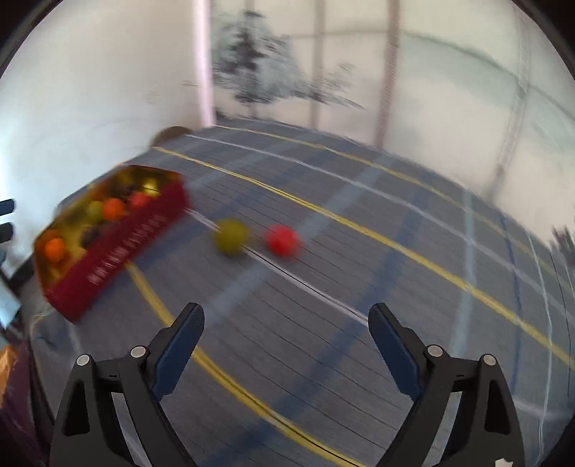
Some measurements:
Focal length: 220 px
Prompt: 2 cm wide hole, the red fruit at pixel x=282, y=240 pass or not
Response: Nope.

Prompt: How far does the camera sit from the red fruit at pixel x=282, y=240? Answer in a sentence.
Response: It's about 21.1 cm away.

